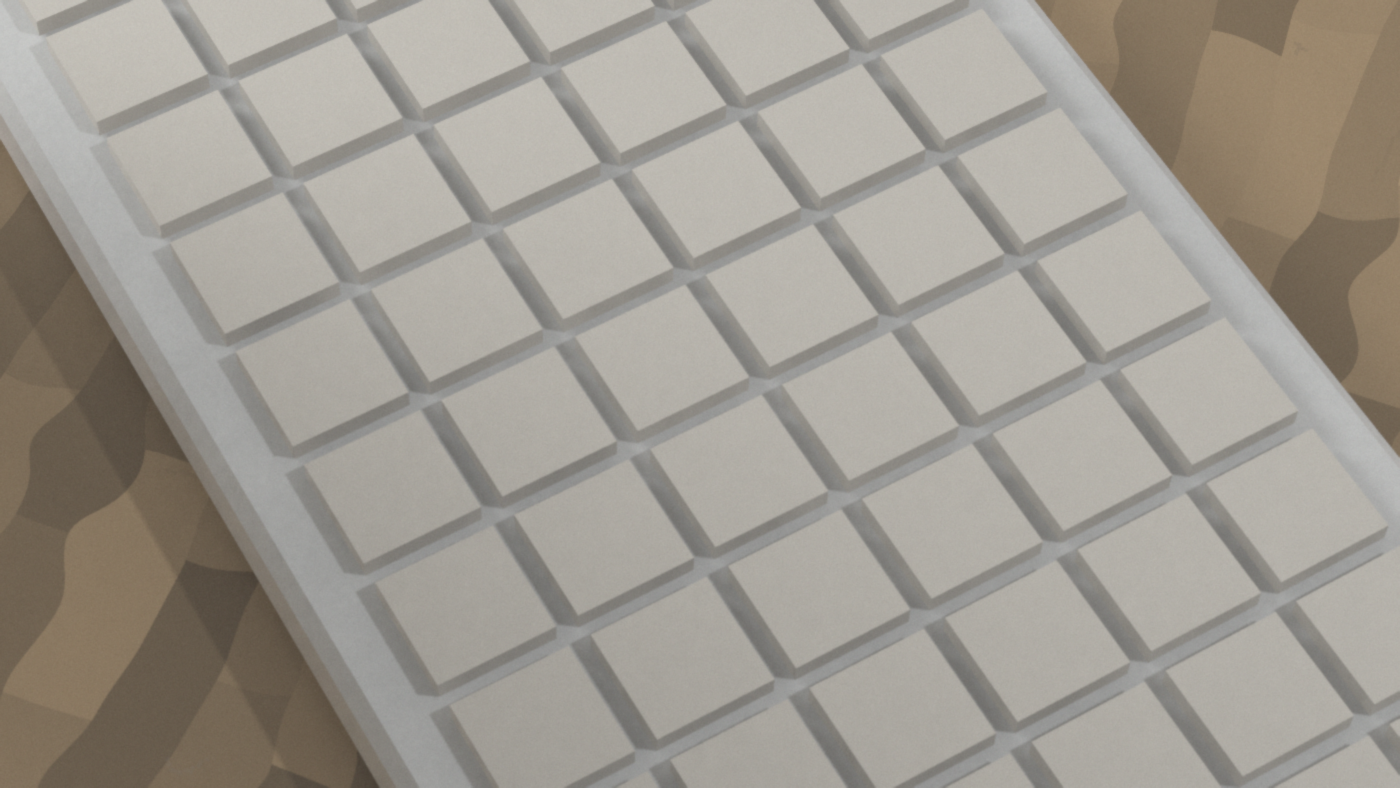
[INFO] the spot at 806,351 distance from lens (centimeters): 43.6
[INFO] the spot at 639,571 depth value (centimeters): 41.8
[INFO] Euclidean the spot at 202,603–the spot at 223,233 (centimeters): 4.8
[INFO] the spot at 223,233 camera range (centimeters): 44.3
